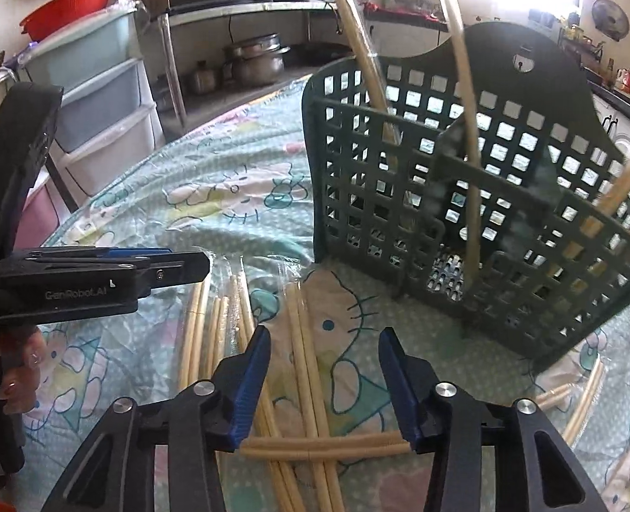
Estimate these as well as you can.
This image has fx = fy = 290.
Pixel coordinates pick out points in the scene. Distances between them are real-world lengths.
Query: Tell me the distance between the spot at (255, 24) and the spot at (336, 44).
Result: 48.3 cm
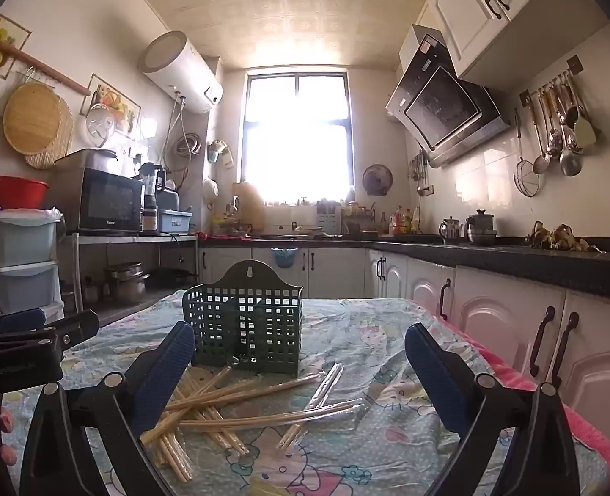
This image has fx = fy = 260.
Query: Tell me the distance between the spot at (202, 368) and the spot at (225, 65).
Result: 301.2 cm
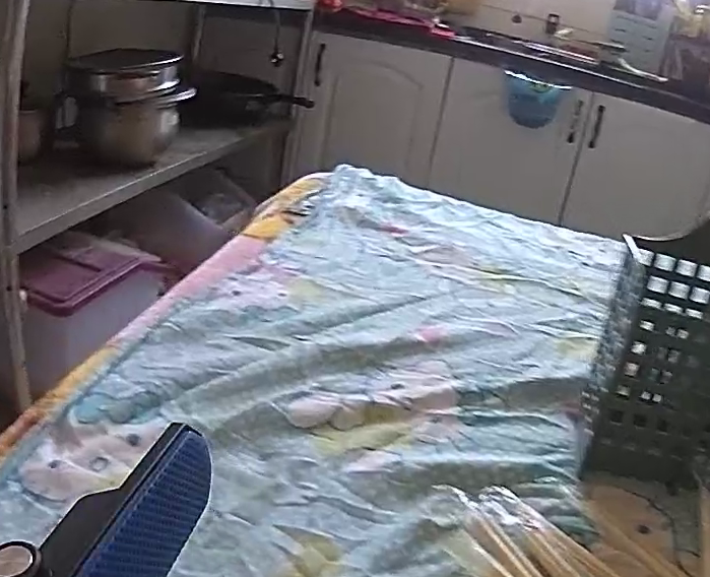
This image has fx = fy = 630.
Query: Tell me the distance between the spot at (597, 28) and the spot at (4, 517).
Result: 227.5 cm
